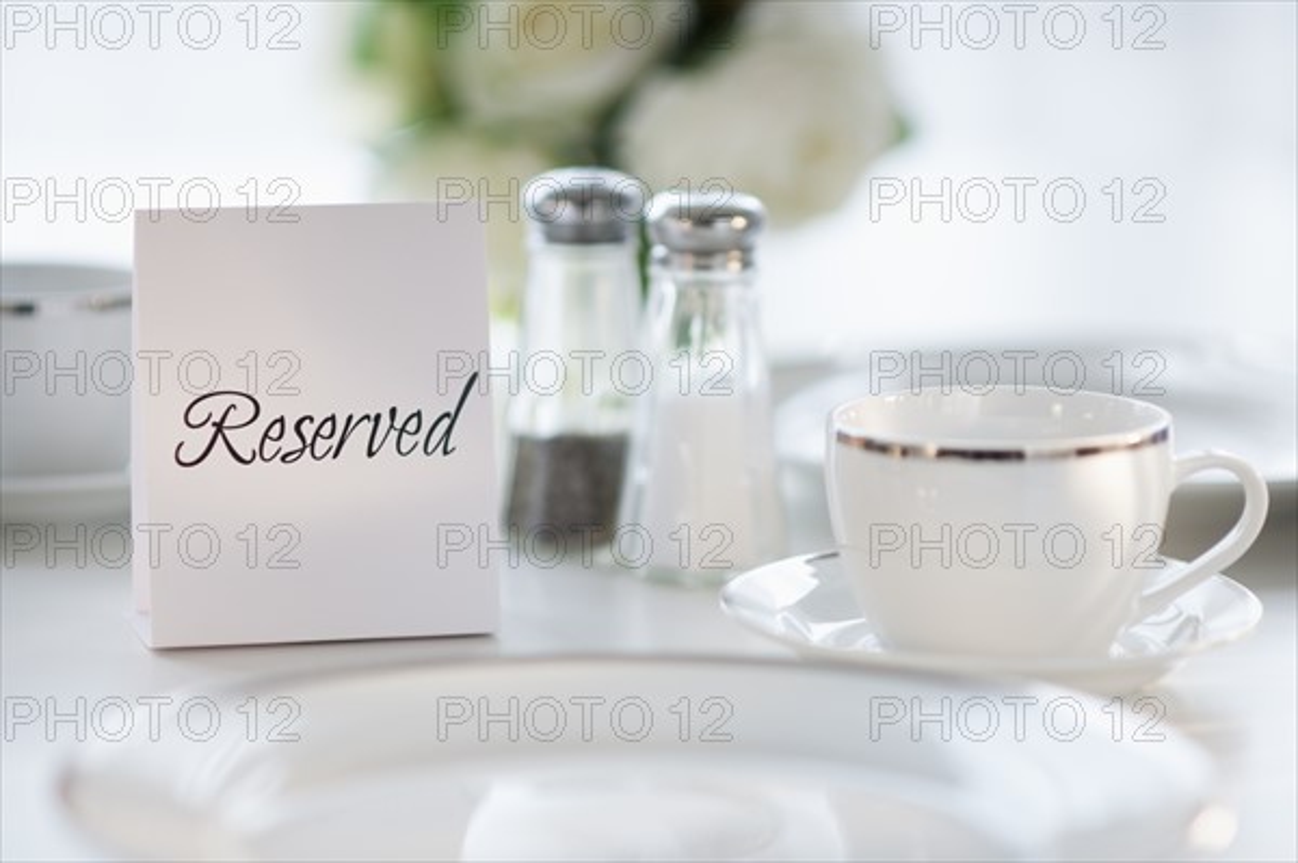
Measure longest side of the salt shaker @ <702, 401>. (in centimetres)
Around 11.6 centimetres long.

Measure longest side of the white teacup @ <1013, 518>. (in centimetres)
Around 11.5 centimetres long.

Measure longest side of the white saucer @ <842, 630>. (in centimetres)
Around 14.5 centimetres long.

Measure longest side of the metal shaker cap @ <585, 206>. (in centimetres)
Around 3.7 centimetres long.

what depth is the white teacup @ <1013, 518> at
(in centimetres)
Estimated at 94.2 centimetres.

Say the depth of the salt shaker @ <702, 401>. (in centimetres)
107.6 centimetres or so.

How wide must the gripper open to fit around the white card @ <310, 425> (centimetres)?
10.2 centimetres or so.

